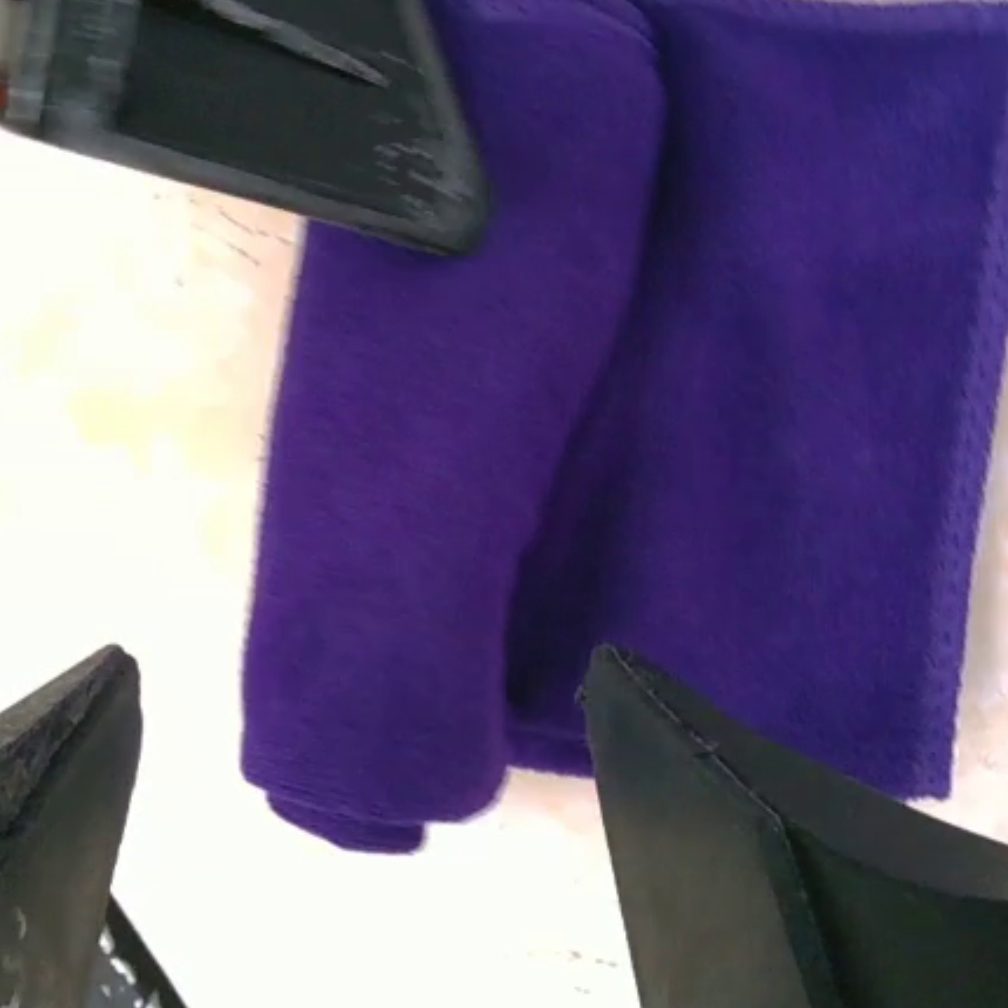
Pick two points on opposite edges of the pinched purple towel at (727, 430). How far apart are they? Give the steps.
Physical size: about 12.9 cm
Endpoints: (281, 377), (986, 462)
Size in the image = sqrt((986 - 281)^2 + (462 - 377)^2) = 710 px
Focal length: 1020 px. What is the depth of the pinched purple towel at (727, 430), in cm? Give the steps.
Depth = focal length * physical size / size in the image = 1020 * 12.9 / 710 = 18.5 cm
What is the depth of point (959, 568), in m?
0.183
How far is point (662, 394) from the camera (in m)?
0.201
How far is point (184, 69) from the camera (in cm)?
14.4
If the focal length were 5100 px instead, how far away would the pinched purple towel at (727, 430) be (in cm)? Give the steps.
Depth = focal length * physical size / size in the image = 5100 * 12.9 / 710 = 92.7 cm
